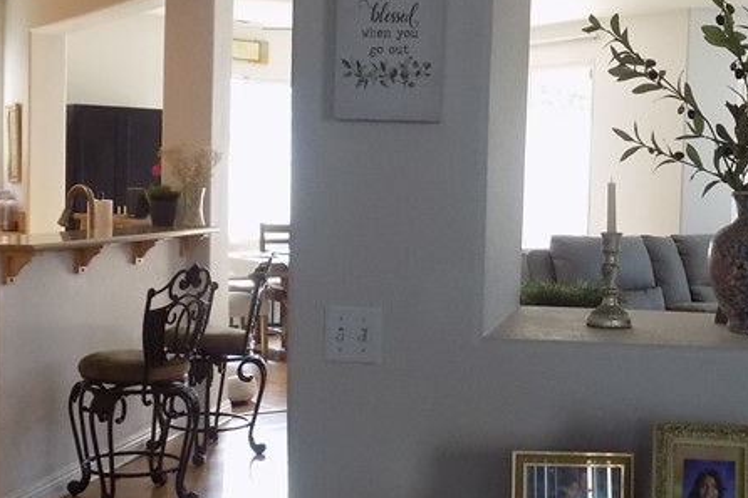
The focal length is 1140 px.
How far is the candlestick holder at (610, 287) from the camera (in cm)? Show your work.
Opposite edges: (609, 231), (608, 330)
True size ≈ 21.3 cm
Apparent size = √((609 − 608)² + (330 − 231)²) = 99 px
Depth = focal length × true size / apparent size = 1140 × 21.3 / 99 = 245.3 cm
